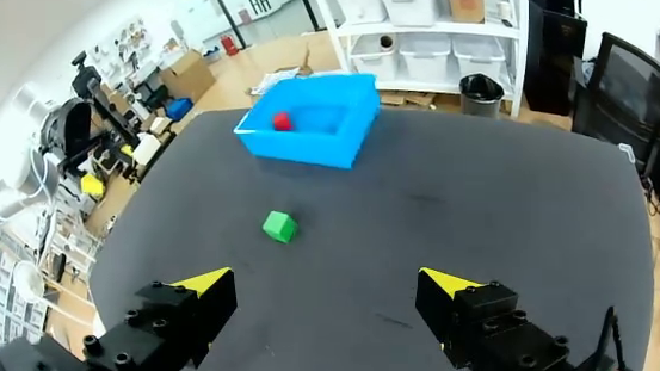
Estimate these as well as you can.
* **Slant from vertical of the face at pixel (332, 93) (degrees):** 5
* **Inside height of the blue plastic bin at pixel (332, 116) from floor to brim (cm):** 7
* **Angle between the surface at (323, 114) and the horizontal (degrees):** 3
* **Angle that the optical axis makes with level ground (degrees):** 48
